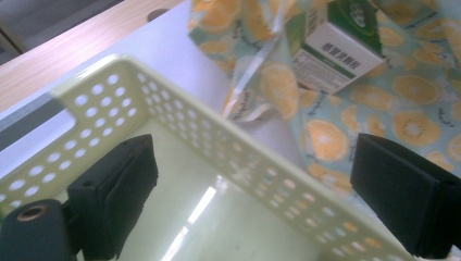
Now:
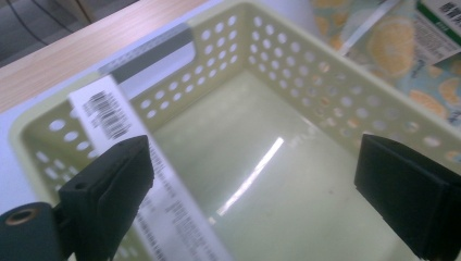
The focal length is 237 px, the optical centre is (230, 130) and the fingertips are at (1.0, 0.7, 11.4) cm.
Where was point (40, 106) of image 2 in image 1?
out of view
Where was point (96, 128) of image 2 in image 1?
out of view
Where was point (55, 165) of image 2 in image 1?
out of view
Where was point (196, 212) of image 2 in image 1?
out of view
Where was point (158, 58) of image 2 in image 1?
[25, 132]
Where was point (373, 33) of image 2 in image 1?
[261, 76]
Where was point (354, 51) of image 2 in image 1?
[253, 91]
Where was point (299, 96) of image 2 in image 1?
[200, 147]
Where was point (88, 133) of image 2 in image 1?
out of view
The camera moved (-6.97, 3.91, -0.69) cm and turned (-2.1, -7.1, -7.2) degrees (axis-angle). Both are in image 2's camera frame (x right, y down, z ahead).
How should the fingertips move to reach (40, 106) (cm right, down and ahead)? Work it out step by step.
Same point in image 1: out of view, so can't triangulate
Estimated depth ~ 15.5 cm
Right of the camera ~ -12.6 cm
Down from the camera ~ -1.6 cm
From the fingertips = (right, down, depth) - fingertips = (-12.6, -1.6, 15.5) - (1.0, 0.7, 11.4) = (-13.6, -2.3, 4.1) cm
Between the fingers? no
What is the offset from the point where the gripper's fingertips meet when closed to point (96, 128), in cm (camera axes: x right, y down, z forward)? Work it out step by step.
Same point in image 1: out of view, so can't triangulate
Estimated depth ~ 13.3 cm
Right of the camera = (x - centre x) * depth / focal length = (96 - 230) * 13.3 / 237 = -7.5 cm
Down from the camera = (y - centre y) * depth / focal length = (128 - 130) * 13.3 / 237 = -0.1 cm
From the fingertips = (right, down, depth) - fingertips = (-7.5, -0.1, 13.3) - (1.0, 0.7, 11.4) = (-8.5, -0.8, 1.9) cm
Between the fingers? no
